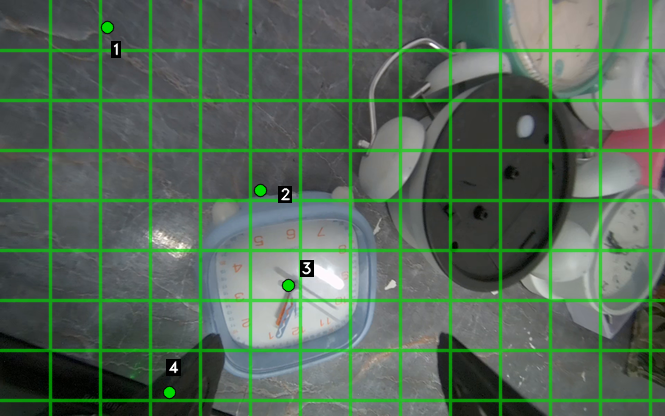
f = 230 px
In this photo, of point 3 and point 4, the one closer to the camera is point 4.
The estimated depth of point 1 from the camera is 11.4 cm.
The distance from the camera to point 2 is 14.6 cm.
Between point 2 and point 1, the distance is 10.3 cm.
